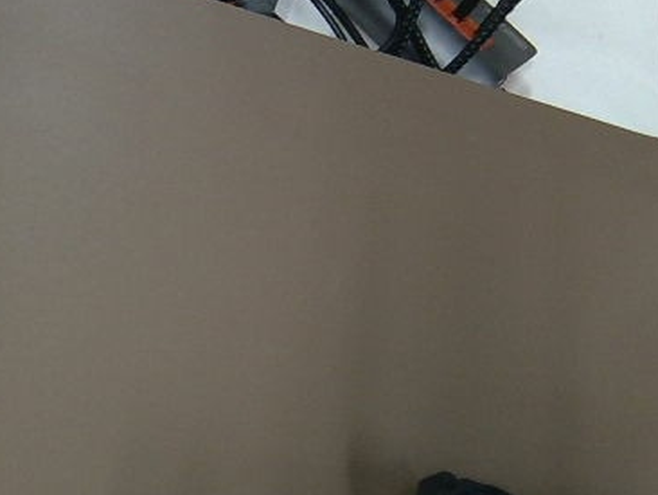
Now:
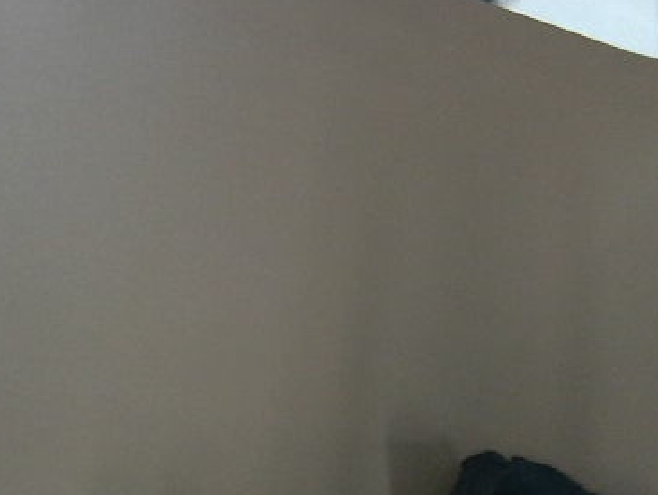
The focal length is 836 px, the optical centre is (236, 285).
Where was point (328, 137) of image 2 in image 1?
[354, 234]
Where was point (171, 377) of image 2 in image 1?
[212, 481]
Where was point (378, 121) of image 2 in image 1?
[401, 215]
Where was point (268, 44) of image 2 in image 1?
[295, 142]
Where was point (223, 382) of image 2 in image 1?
[262, 484]
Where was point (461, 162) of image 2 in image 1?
[481, 254]
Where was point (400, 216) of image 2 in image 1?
[424, 311]
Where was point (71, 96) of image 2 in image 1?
[110, 204]
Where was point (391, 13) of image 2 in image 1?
[411, 106]
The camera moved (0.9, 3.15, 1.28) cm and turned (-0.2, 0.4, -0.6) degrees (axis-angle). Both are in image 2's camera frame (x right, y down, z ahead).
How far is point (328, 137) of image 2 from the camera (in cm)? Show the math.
Match in image 1: (354, 234)
Lens distortion: small
Corrected for the turn = (354, 234) rotated by (0.2, -0.4, 0.6) degrees = (349, 232)
Parallax in y = 232 − 137 = 95 px
Pixels from centre = 232 − 285 = -53 px
Depth = (focal length × move down − pixels from centre × move ahead) / parallax = (836 × 3.15 − (-53) × 1.28) / 95 = (2633.4 − (-67.84)) / 95 = 2701.24 / 95 = 28.4 cm
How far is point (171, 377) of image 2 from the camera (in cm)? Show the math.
Match in image 1: (212, 481)
Lens distortion: small
Corrected for the turn = (212, 481) rotated by (0.2, -0.4, 0.6) degrees = (204, 478)
Parallax in y = 478 − 377 = 101 px
Pixels from centre = 478 − 285 = 193 px
Depth = (focal length × move down − pixels from centre × move ahead) / parallax = (836 × 3.15 − 193 × 1.28) / 101 = (2633.4 − 247.04) / 101 = 2386.36 / 101 = 23.6 cm
